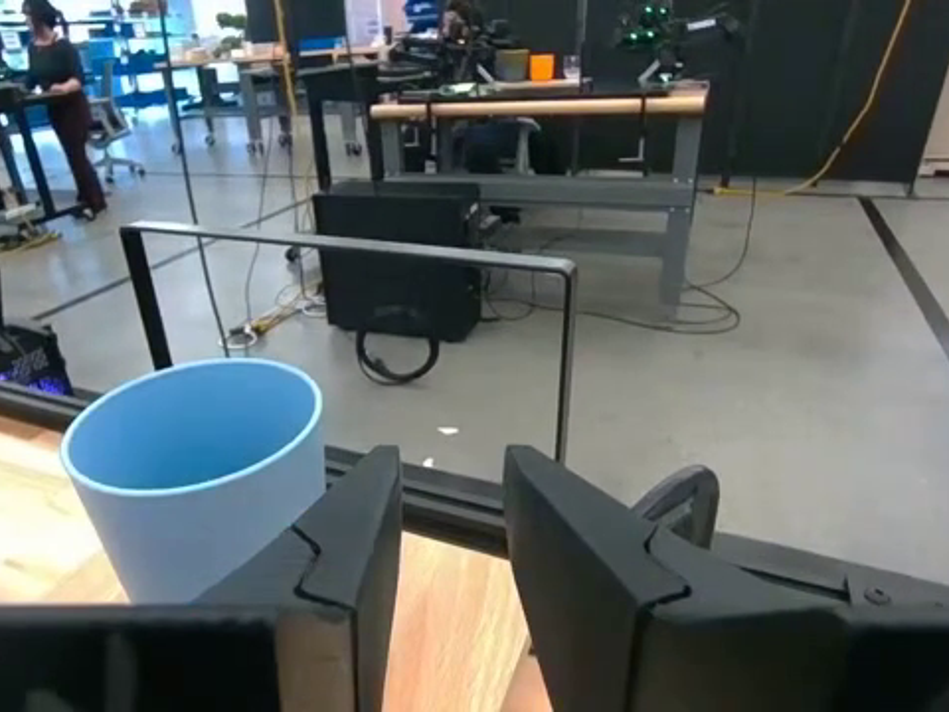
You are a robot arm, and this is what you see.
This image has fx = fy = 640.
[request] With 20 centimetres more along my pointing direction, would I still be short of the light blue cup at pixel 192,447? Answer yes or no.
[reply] No.
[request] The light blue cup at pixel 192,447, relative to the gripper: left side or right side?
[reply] Should be left.
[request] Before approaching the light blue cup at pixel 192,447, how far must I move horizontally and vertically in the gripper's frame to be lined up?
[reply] It's 8.9 centimetres to the left and 5.8 centimetres down.
